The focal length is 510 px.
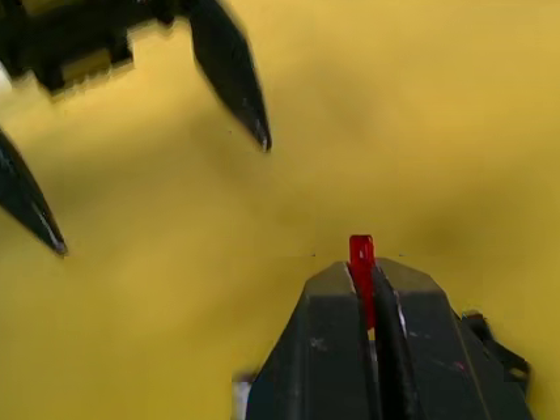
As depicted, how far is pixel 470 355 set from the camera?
6.5 cm

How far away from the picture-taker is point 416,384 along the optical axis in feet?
0.196

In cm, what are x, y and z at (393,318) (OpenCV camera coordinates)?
(1.6, 1.6, 7.2)

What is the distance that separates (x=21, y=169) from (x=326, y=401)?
0.134 meters

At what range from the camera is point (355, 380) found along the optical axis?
60 millimetres

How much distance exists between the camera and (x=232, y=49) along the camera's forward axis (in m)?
0.189

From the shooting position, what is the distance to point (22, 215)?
0.152 metres

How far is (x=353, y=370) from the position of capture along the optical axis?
61mm

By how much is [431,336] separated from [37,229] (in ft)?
0.413

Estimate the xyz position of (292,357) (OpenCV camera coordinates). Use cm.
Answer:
(0.2, 1.9, 6.5)

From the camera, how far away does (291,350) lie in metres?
0.067

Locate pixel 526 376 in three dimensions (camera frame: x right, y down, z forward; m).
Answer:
(0.087, 0.059, 0.172)

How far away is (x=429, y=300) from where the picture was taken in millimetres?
73

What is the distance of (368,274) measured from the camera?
8.9 cm
